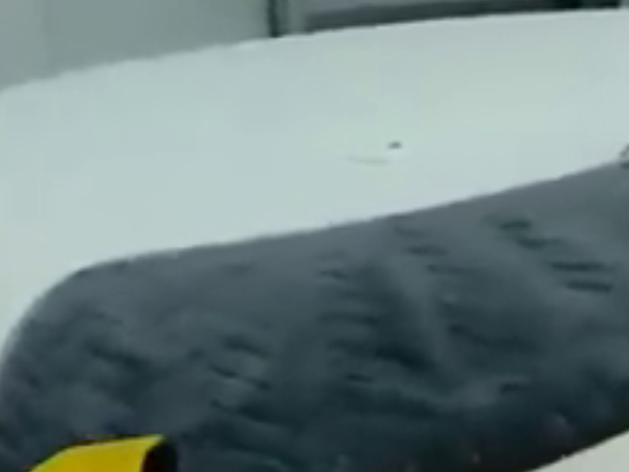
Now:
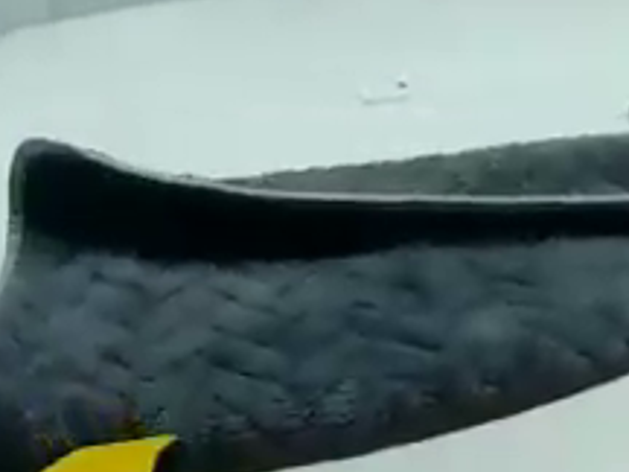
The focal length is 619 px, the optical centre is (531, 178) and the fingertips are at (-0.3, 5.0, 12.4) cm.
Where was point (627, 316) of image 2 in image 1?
[614, 379]
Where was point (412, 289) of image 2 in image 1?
[404, 359]
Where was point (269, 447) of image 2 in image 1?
out of view
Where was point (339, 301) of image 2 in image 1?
[334, 374]
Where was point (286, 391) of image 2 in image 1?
[288, 465]
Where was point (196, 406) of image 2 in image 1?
out of view
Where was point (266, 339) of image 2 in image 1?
[265, 414]
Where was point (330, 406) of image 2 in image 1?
out of view
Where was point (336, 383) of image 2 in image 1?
[336, 456]
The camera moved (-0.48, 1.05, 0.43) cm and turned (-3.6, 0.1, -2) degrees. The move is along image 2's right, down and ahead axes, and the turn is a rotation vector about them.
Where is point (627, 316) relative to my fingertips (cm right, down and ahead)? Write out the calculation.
In image 1: (614, 379)
Lens distortion: too large to triangulate
Depth by eye ≈ 20.0 cm
Right of the camera ≈ 3.2 cm
Down from the camera ≈ 4.6 cm
From the fingertips = (right, down, depth) - fingertips = (3.2, 4.6, 20.0) - (-0.3, 5.0, 12.4) = (3.5, -0.4, 7.6) cm
Between the fingers? no
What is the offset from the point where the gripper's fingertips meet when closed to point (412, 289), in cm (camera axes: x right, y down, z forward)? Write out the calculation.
In image 1: (404, 359)
Lens distortion: too large to triangulate
Depth by eye ≈ 20.5 cm
Right of the camera ≈ -4.1 cm
Down from the camera ≈ 3.8 cm
From the fingertips = (right, down, depth) - fingertips = (-4.1, 3.8, 20.5) - (-0.3, 5.0, 12.4) = (-3.8, -1.2, 8.1) cm
Between the fingers? no
